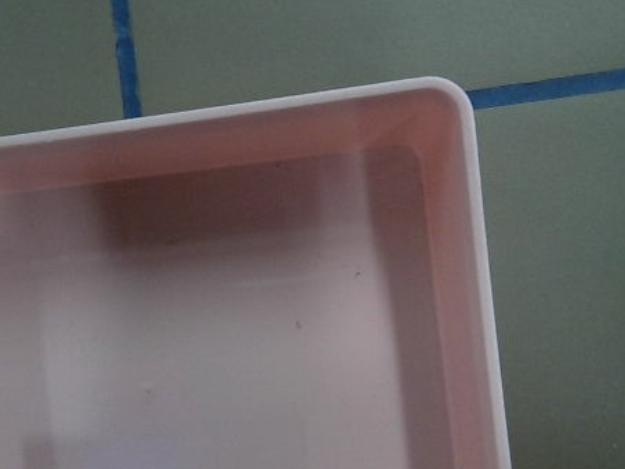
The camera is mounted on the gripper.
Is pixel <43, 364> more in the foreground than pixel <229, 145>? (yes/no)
No
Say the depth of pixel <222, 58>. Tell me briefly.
The range from the camera to pixel <222, 58> is 0.331 m.
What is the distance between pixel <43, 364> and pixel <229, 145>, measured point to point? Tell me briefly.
Going straight from pixel <43, 364> to pixel <229, 145> covers 0.165 m.
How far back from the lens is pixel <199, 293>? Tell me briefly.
The distance from the camera to pixel <199, 293> is 0.333 m.
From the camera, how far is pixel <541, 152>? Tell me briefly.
Pixel <541, 152> has a depth from the camera of 0.316 m.
